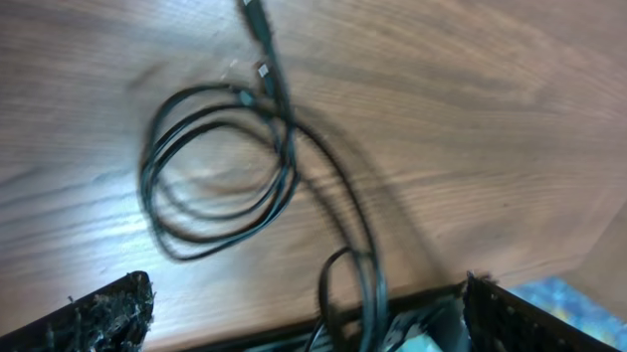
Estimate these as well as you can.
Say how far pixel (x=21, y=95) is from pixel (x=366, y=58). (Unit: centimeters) 22.3
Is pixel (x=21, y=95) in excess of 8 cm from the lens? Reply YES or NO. YES
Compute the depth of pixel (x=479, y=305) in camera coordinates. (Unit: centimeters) 8.9
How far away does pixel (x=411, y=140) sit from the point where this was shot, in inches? 12.7
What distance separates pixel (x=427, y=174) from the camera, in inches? 14.2
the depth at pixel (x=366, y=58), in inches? 10.1
